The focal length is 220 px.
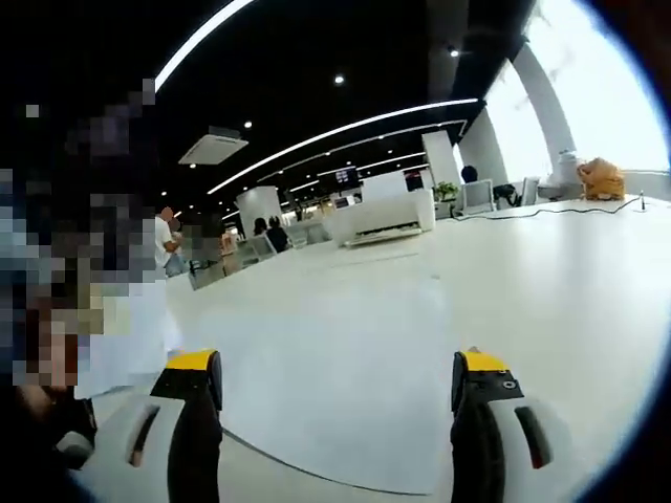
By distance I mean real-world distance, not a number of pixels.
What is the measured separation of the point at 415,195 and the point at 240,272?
739 millimetres

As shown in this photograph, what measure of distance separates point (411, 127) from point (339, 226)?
4.884m

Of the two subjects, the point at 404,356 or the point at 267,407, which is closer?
the point at 267,407

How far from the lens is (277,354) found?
20.6 centimetres

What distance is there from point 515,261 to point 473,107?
5.086 m

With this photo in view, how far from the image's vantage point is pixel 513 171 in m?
2.765

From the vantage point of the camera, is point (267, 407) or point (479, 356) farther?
point (267, 407)

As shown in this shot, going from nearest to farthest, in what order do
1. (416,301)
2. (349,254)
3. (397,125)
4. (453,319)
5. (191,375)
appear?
(191,375) → (453,319) → (416,301) → (349,254) → (397,125)

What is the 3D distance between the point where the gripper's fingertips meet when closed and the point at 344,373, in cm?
4.9

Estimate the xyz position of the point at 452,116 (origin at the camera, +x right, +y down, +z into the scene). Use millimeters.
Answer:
(2687, -3199, 3844)

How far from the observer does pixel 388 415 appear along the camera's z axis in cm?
10.4

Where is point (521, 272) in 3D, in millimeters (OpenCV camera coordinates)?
(249, 24, 218)

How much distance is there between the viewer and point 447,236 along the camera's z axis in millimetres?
578

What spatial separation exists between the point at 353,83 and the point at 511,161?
2966 mm

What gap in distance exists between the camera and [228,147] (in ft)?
9.639

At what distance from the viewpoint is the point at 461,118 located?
3.884 metres

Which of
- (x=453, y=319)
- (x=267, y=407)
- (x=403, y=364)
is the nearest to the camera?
(x=267, y=407)

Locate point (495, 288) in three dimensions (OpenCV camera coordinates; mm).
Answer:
(190, 40, 211)

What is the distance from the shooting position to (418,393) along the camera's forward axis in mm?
115

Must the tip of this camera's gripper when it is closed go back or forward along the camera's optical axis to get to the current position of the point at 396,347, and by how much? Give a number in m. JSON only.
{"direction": "forward", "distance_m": 0.048}

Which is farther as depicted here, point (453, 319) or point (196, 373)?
point (453, 319)

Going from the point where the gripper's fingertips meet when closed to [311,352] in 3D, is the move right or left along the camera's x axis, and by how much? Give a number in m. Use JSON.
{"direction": "left", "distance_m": 0.035}

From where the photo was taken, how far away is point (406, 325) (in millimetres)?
207

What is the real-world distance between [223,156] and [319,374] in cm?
403.1

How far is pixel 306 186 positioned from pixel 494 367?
19.437 feet

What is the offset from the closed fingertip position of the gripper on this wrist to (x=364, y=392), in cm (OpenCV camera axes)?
(0.8, 4.0, 0.3)

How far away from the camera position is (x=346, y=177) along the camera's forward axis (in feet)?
10.580
